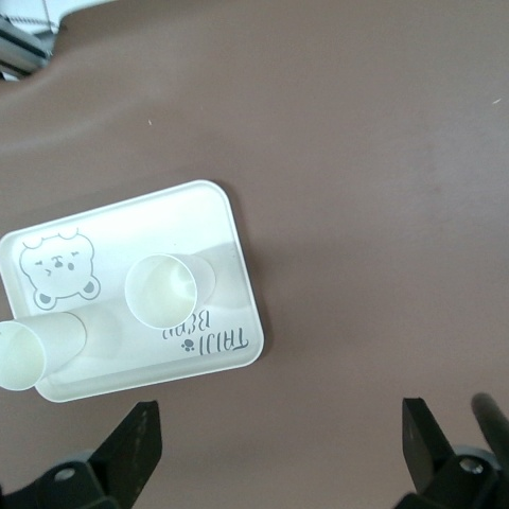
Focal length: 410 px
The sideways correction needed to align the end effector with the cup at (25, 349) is 30.2 centimeters left.
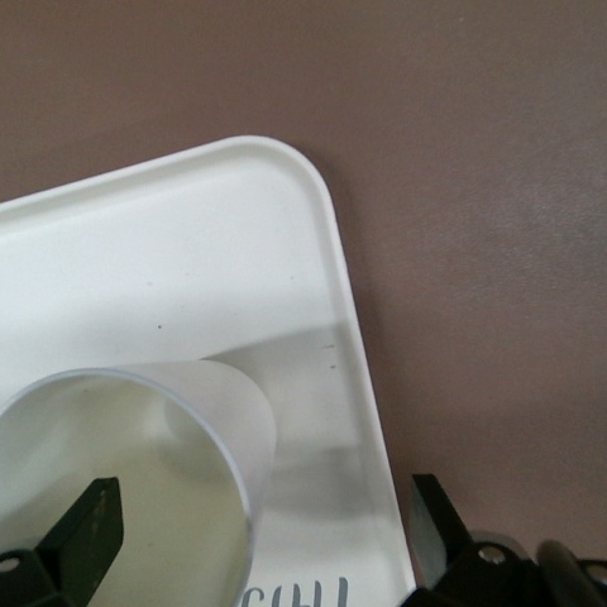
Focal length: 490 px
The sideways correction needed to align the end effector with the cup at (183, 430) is 3.6 centimeters left.
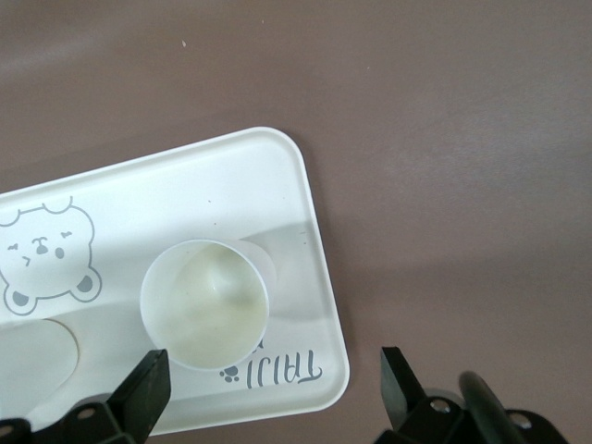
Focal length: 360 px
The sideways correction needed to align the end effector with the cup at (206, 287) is 6.2 centimeters left.
